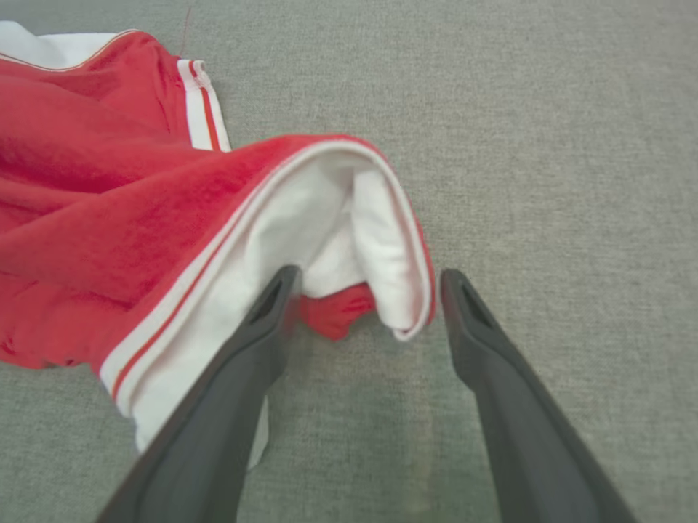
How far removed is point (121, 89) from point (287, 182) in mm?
159

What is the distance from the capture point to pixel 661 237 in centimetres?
13.1

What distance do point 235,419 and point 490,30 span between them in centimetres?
22.6

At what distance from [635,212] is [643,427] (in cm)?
8.3

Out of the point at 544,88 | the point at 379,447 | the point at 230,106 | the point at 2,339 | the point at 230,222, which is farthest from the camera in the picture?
the point at 230,106

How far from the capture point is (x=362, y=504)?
11.5 cm

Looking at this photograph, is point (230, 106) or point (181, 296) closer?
point (181, 296)

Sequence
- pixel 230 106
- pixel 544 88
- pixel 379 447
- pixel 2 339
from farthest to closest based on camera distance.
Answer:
pixel 230 106 > pixel 544 88 > pixel 2 339 > pixel 379 447

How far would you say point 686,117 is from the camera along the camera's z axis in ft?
0.50

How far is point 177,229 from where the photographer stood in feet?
0.41

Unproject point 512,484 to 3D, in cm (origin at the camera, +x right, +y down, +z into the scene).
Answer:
(2.9, 3.9, 6.0)

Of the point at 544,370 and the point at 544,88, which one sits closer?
the point at 544,370

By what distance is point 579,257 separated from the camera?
0.433 ft

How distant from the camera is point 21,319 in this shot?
0.15 meters

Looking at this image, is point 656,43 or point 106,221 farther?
point 656,43

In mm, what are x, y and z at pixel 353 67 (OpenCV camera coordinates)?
(2, -105, 190)

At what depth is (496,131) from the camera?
160 mm

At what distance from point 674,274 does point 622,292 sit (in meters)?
0.02

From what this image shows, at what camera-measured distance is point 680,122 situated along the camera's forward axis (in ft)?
0.49

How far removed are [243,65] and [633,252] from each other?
215 mm

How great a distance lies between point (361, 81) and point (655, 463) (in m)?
0.20

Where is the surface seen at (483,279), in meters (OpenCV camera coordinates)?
(0.052, 0.007, 0.134)

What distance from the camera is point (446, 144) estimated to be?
160 millimetres
